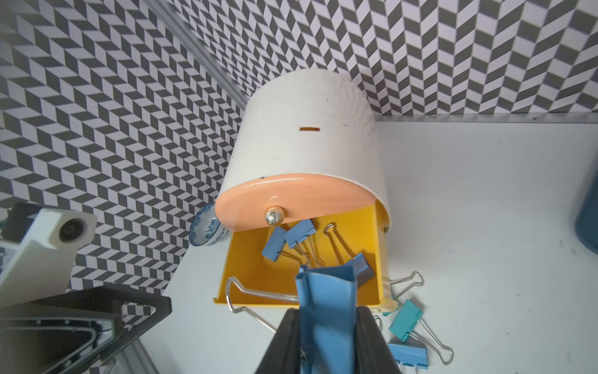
Query: How far is the spot at pixel column 176, row 127 from me, looking through this camera, in centimetres? Number only.
Result: 59.5
Query: How far is the spot at pixel column 303, row 200 from me, looking through this camera, in centimetres? Number only.
Result: 22.4
Query: How far is the spot at pixel column 542, row 222 from me, looking through this camera, in centimetres? Number only.
Result: 28.7
